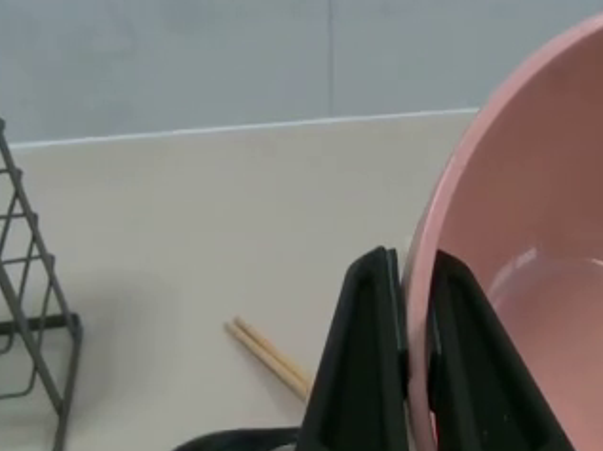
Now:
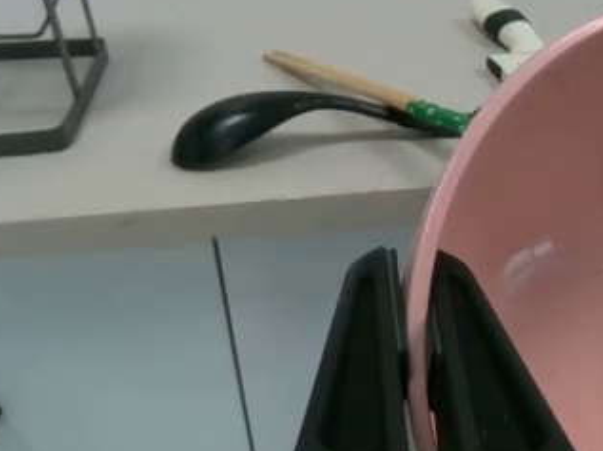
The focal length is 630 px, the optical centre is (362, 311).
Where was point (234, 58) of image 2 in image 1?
[200, 322]
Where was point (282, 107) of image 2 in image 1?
[255, 444]
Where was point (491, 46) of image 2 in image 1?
hidden
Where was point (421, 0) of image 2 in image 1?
[366, 215]
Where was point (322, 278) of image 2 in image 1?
out of view
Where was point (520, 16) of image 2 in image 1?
hidden
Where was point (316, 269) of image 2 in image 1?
out of view
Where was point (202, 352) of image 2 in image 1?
out of view
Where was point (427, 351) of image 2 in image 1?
on the gripper
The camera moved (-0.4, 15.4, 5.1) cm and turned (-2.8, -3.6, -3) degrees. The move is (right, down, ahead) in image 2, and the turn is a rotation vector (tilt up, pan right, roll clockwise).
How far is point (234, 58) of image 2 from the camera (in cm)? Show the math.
Same point in image 1: (200, 322)
Lens distortion: small
Corrected for the turn = (200, 322) rotated by (2.8, 3.6, 3) degrees = (242, 284)
Parallax in y = 284 − 58 = 226 px
Pixels from centre = 284 − 311 = -27 px
Depth = (focal length × move down − pixels from centre × move ahead) / parallax = (630 × 15.4 − (-27) × 5.1) / 226 = (9702 − (-137.7)) / 226 = 9839.7 / 226 = 43.5 cm
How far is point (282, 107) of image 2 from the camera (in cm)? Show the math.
Same point in image 1: (255, 444)
Lens distortion: small
Corrected for the turn = (255, 444) rotated by (2.8, 3.6, 3) degrees = (290, 406)
Parallax in y = 406 − 107 = 299 px
Pixels from centre = 406 − 311 = 95 px
Depth = (focal length × move down − pixels from centre × move ahead) / parallax = (630 × 15.4 − 95 × 5.1) / 299 = (9702 − 484.5) / 299 = 9217.5 / 299 = 30.8 cm
